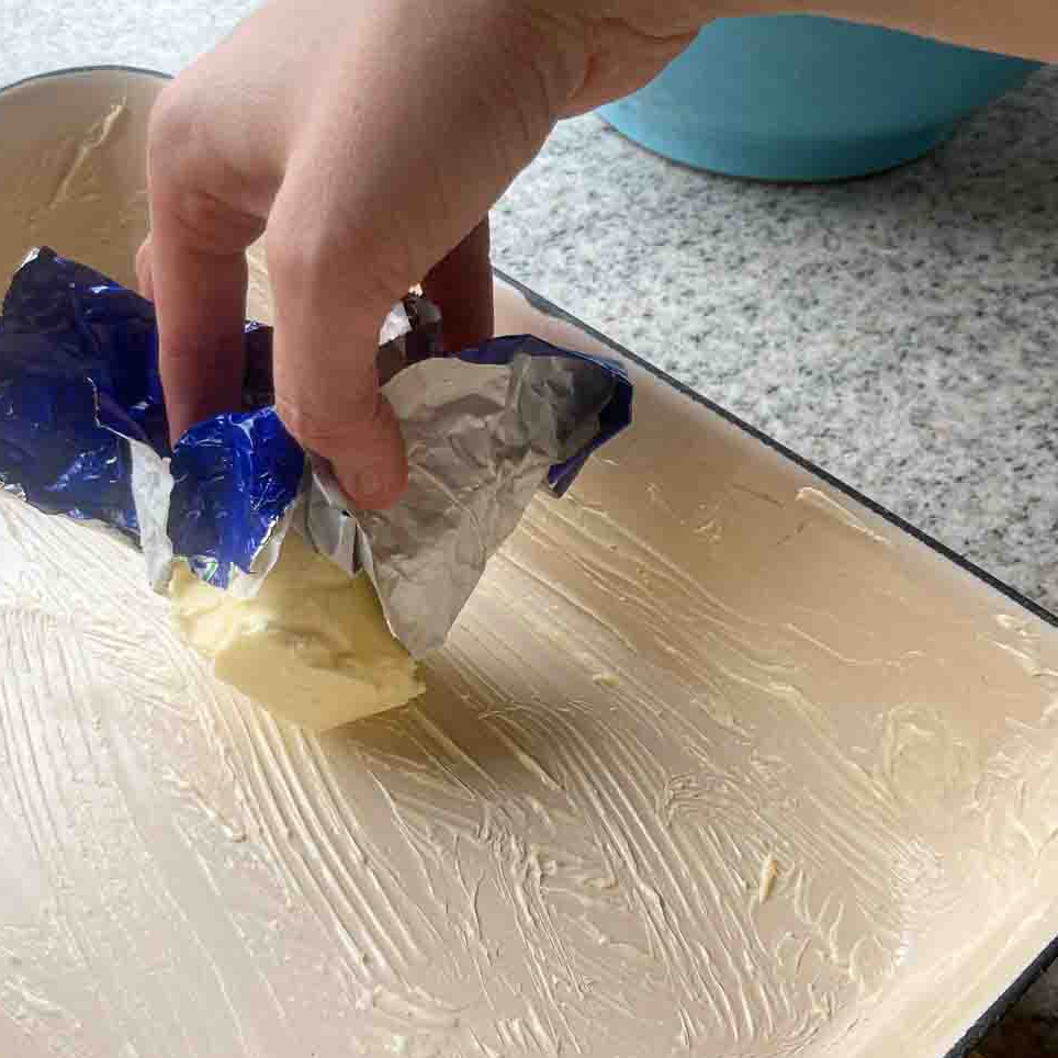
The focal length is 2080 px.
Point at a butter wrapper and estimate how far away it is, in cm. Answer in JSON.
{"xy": [255, 463], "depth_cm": 51.0}
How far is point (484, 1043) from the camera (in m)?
0.505
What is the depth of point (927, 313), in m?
0.673
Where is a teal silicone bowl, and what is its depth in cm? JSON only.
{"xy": [809, 98], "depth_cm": 65.1}
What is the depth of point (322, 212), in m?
0.413
